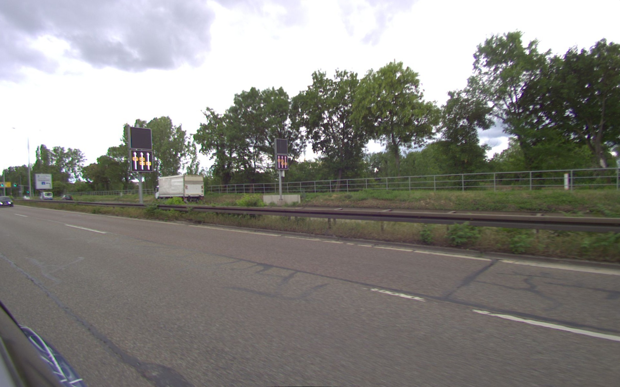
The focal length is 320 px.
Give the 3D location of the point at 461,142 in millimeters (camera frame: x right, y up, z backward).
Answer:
(13121, 4082, -27105)

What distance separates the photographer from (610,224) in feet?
21.1

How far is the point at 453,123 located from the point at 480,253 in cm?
2225

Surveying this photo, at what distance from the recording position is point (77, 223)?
62.4 feet

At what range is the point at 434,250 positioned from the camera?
8.05 metres

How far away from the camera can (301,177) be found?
40.7 m

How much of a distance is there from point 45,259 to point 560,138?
28293 millimetres

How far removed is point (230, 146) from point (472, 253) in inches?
1606

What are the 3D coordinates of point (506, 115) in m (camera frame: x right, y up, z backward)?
(16.41, 6.12, -26.31)

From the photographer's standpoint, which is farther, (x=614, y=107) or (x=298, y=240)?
(x=614, y=107)

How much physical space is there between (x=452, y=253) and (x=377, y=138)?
2789 cm

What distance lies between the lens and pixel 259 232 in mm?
12460

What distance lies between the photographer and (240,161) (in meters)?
44.6

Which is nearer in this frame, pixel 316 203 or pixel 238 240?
pixel 238 240

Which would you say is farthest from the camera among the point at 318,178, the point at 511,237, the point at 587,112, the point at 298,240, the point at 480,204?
the point at 318,178

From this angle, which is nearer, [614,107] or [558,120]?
[614,107]

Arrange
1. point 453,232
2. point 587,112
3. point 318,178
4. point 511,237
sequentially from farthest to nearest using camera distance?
point 318,178 > point 587,112 > point 453,232 > point 511,237

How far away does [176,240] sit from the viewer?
1121cm

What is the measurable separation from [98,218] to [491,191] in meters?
27.5

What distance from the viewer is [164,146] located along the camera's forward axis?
201 feet

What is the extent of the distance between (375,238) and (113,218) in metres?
20.5

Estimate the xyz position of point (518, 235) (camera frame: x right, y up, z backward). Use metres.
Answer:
(4.77, -0.94, -7.22)

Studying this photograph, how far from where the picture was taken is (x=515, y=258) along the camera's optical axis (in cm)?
692
